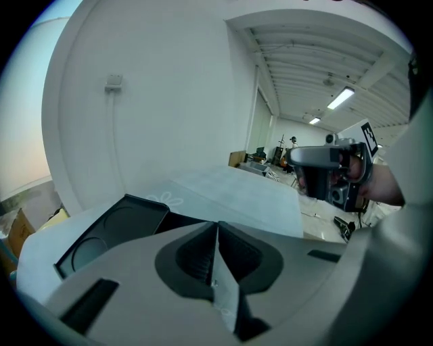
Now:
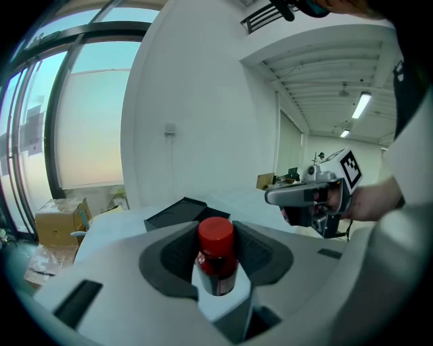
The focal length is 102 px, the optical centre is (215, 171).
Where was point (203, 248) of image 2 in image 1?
on the gripper
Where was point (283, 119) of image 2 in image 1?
[258, 96]
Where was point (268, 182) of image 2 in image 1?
[240, 159]
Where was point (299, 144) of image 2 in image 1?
[268, 125]
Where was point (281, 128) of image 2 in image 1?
[256, 105]
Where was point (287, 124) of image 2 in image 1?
[260, 102]
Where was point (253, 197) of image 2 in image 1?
[235, 179]
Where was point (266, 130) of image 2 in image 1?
[242, 103]
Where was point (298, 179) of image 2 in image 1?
[264, 158]
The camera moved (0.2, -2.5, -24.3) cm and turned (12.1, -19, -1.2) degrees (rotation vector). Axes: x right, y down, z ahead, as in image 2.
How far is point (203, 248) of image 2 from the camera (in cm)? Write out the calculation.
Match in image 1: it moves with the camera, so can't triangulate
Depth: about 8.8 cm
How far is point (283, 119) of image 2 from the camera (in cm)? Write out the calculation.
Match in image 1: (258, 96)
Lens distortion: too large to triangulate
Depth: about 230.0 cm
